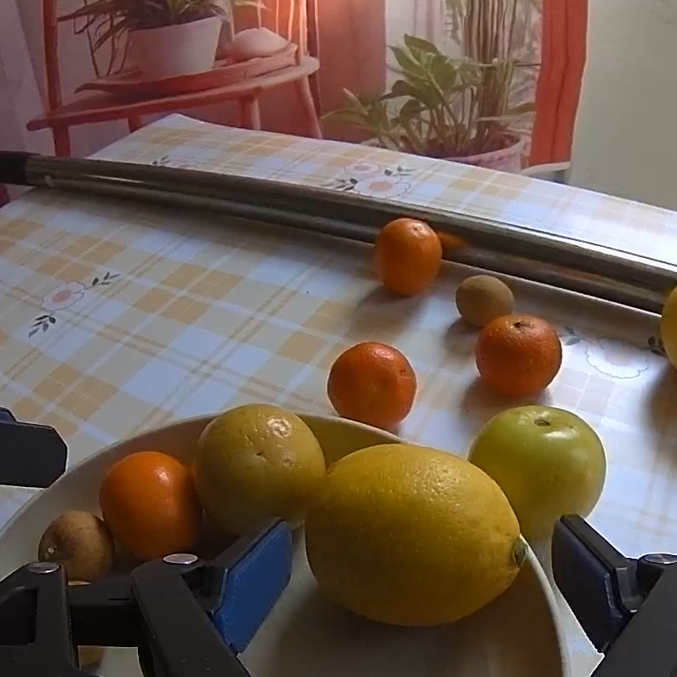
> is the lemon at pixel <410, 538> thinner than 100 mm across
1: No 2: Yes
2
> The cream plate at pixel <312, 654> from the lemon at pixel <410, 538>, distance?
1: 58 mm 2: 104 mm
1
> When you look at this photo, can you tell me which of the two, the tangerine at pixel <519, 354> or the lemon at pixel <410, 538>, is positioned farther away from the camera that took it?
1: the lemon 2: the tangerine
2
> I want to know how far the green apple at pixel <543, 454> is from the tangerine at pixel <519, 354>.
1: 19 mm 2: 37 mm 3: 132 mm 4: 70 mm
4
